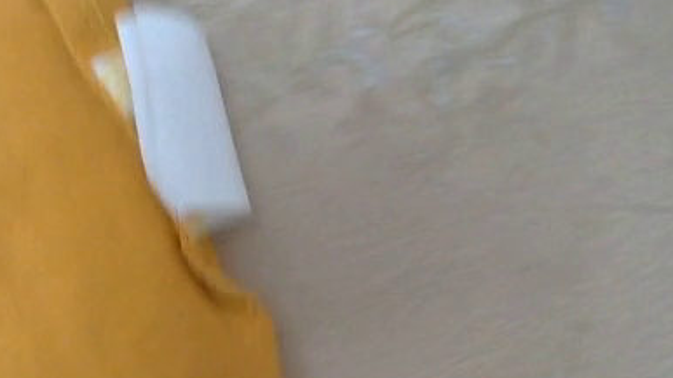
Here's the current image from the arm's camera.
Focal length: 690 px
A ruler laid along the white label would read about thirty-seven millimetres.
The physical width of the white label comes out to fourteen millimetres.
